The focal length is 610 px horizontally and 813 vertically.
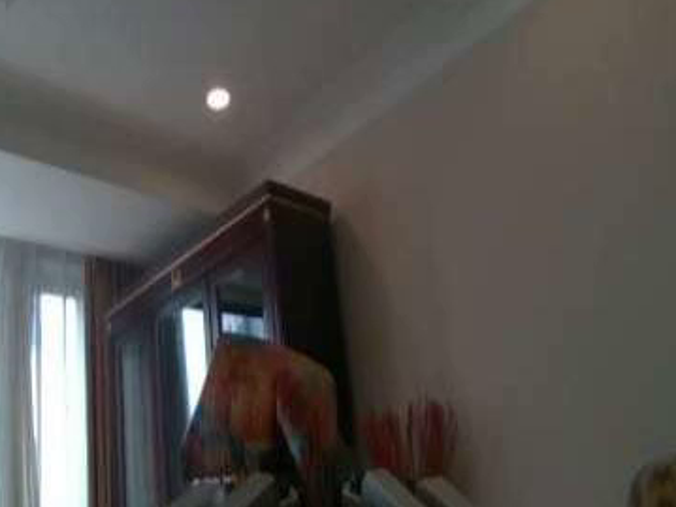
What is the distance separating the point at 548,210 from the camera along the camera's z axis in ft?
7.779

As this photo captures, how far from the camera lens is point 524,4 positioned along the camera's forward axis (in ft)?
8.373

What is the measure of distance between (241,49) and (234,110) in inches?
16.16

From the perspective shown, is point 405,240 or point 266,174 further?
point 266,174

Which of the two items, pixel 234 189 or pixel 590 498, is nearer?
pixel 590 498

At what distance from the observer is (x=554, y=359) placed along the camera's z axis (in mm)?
2282

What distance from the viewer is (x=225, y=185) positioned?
11.849ft

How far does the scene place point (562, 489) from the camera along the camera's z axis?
2.205m

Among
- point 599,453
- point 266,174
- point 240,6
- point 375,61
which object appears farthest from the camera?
point 266,174

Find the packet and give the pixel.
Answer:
(258, 409)

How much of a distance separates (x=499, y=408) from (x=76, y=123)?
2.221 metres

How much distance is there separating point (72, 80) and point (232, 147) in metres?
0.959

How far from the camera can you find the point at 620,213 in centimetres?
220.5

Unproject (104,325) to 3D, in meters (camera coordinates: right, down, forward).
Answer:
(-1.488, 0.339, 3.742)

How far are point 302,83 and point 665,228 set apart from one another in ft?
5.543

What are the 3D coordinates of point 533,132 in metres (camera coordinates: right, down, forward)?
(0.738, -0.346, 2.451)

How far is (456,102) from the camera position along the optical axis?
106.55 inches

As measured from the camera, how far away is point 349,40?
289.5 centimetres
